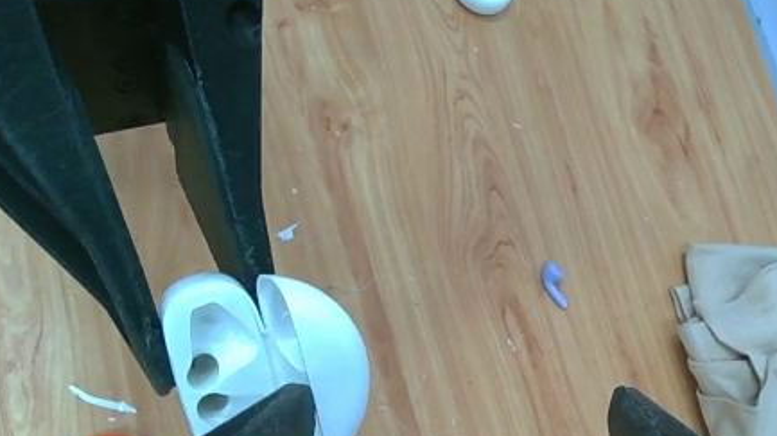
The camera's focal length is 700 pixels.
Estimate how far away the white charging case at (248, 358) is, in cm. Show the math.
Actual size ≈ 4.5 cm
Edge pixels: (166, 338), (368, 388)
Apparent size = √((368 − 166)² + (388 − 338)²) = 208 px
Distance = focal length × actual size ÷ apparent size = 700 × 4.5 ÷ 208 = 15.1 cm
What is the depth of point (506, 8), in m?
0.54
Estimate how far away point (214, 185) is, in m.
0.16
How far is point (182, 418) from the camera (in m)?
0.37
